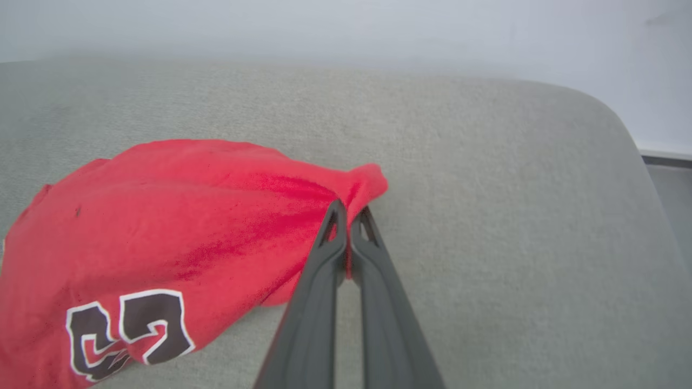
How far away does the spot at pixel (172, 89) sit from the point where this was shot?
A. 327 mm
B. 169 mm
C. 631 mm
A

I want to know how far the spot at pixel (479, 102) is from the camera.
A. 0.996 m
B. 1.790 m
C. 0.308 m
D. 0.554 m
C

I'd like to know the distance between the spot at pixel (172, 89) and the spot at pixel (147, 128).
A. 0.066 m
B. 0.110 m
A

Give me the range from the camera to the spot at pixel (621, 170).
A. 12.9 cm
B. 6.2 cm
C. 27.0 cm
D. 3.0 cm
C

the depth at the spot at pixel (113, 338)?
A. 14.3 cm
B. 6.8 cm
A

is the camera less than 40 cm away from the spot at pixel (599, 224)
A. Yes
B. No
A

